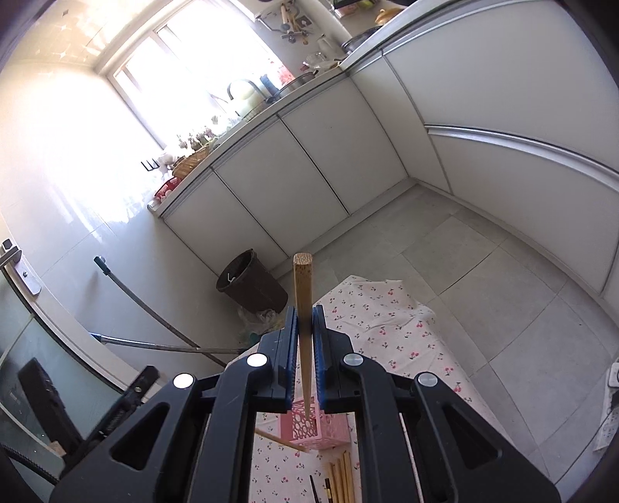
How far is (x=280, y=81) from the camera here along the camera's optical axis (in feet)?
4.27

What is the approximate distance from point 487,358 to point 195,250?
1359 millimetres

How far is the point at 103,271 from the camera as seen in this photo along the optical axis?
1.777ft

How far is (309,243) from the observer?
1301mm

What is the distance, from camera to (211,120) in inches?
55.08

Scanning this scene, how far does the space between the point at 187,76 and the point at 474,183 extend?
74.29 inches

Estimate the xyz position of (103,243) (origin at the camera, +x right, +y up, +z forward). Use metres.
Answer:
(-0.777, 0.048, 0.673)

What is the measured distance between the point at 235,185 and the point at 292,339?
3.646 feet

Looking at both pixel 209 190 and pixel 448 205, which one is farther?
pixel 209 190

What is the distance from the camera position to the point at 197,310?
997 millimetres

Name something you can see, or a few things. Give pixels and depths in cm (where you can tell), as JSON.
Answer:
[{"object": "power strip", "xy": [612, 377]}, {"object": "brown bin", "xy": [252, 283], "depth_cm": 104.4}, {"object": "cherry-print cloth", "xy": [387, 329], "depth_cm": 43.5}, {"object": "basket", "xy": [333, 430], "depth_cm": 29.9}, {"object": "thicker wooden chopstick", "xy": [303, 286], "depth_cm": 9.9}]

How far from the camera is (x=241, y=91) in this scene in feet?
3.82

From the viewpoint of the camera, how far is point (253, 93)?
3.930ft

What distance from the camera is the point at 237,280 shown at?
100.6cm

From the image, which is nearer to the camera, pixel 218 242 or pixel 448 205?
pixel 448 205

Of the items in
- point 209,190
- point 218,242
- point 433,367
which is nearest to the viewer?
point 433,367

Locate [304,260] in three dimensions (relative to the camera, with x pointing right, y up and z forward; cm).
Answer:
(0.0, -0.2, 9.5)

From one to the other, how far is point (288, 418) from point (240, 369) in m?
0.34
